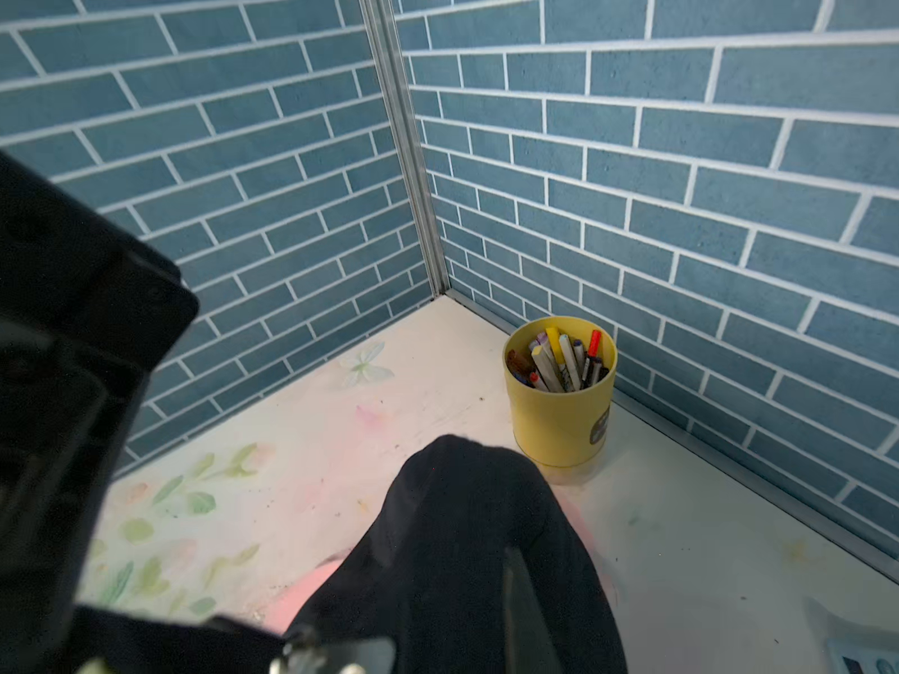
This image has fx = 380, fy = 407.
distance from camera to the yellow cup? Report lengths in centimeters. Close to 37.5 cm.
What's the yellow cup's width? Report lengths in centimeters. I'd put it at 10.4 cm.
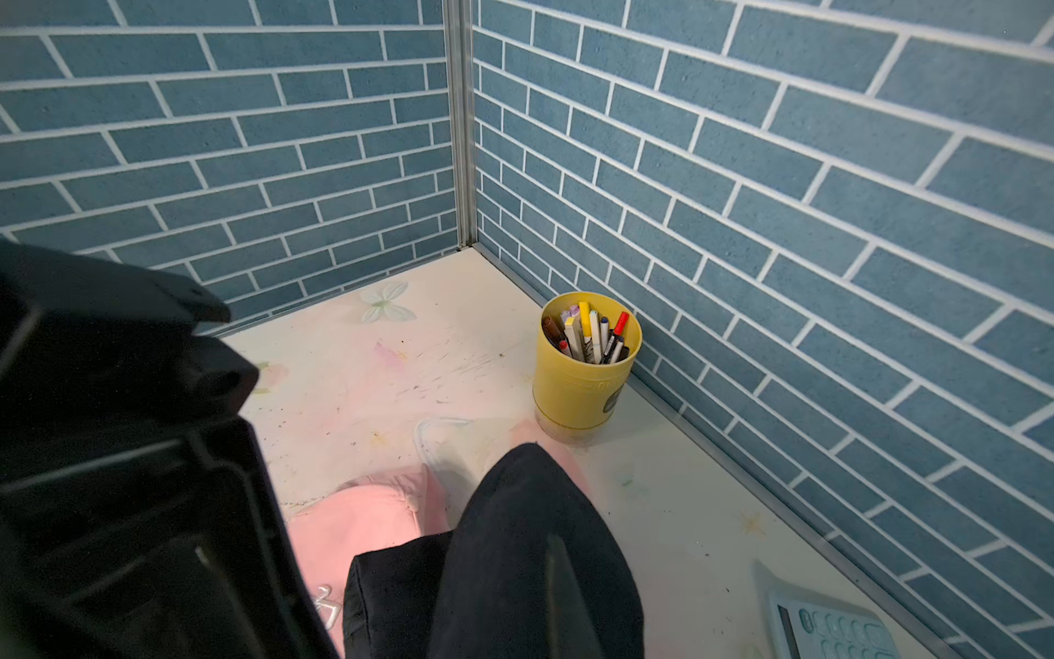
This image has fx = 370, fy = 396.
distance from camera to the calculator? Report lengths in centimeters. Close to 36.0 cm.
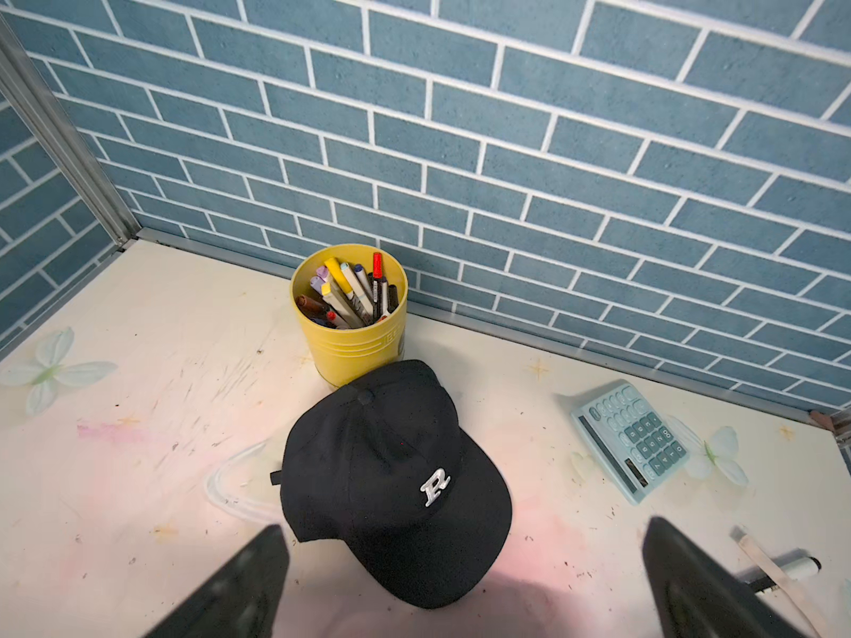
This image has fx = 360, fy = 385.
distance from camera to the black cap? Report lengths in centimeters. Close to 33.4 cm.
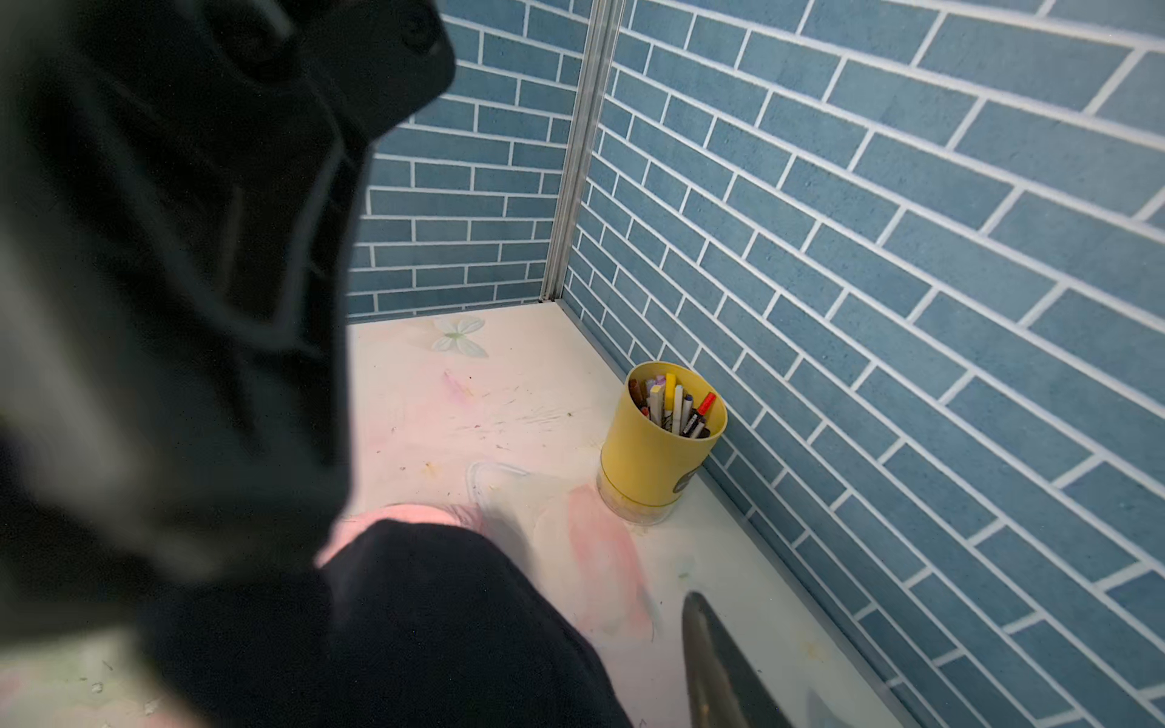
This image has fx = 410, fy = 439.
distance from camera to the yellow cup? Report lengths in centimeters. Close to 43.3 cm.
